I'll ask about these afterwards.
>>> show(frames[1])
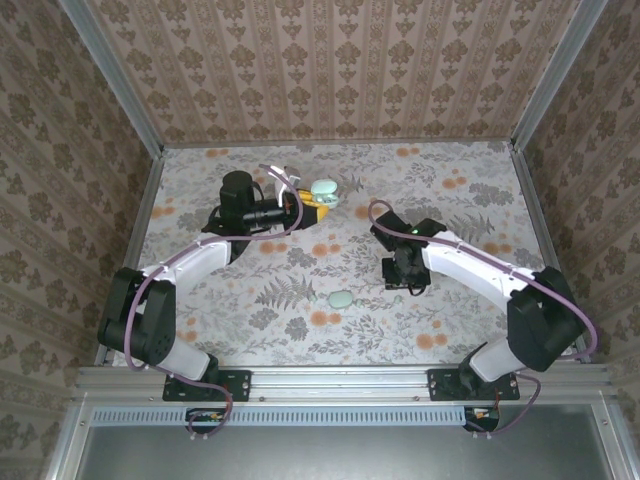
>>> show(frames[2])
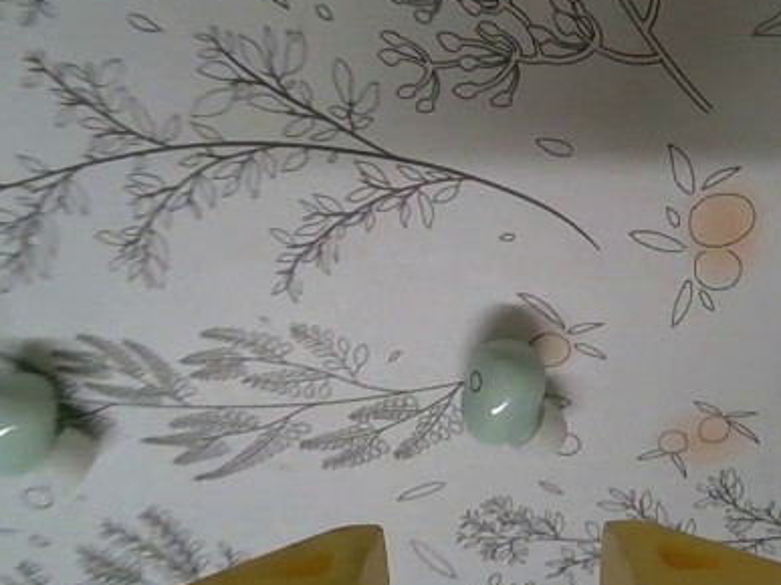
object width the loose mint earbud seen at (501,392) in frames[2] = 0.6 in
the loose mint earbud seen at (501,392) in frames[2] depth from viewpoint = 5.9 in
